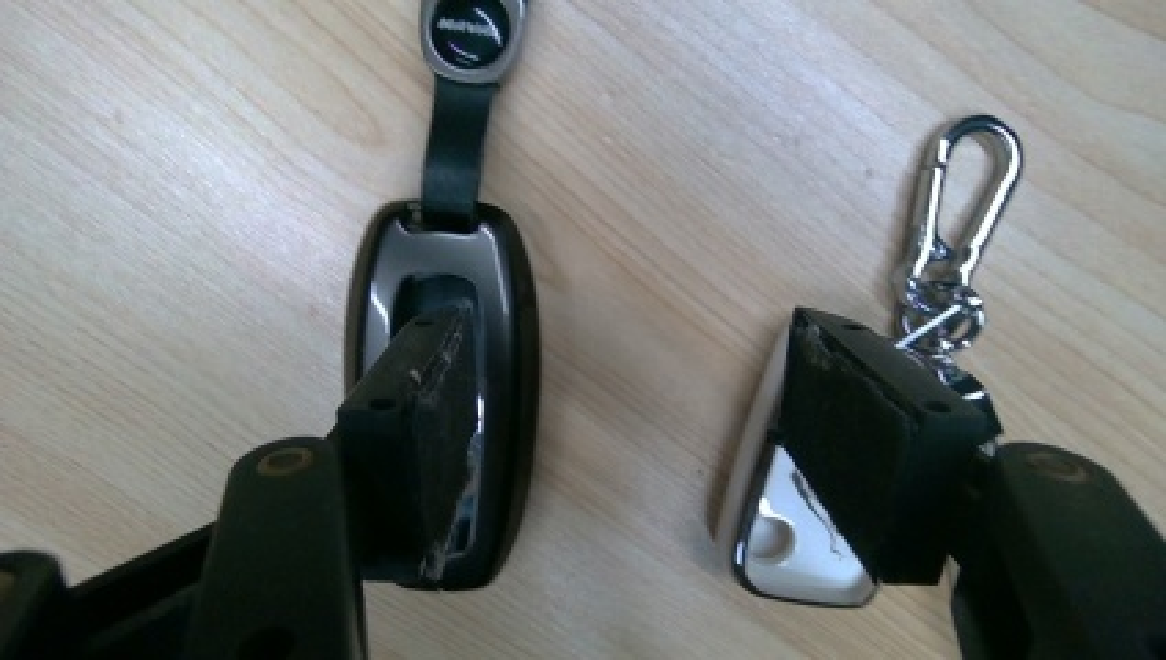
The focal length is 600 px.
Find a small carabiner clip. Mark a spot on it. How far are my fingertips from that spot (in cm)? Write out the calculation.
Where the fingertips would meet: pixel (629, 364), depth ~ 11.2 cm
Small carabiner clip: pixel (941, 306), depth ~ 13.7 cm
Forward = object depth - fingertip depth = 13.7 - 11.2 = 2.5 cm
Right of the fingertips ~ 7.4 cm
Down from the fingertips ~ -1.2 cm
Distance = sqrt(forward**2 + right**2 + down**2) = sqrt(2.5**2 + 7.4**2 + (-1.2)**2) = 7.9 cm
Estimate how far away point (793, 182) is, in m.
0.136
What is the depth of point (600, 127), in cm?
13.2
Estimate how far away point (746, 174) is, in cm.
13.5
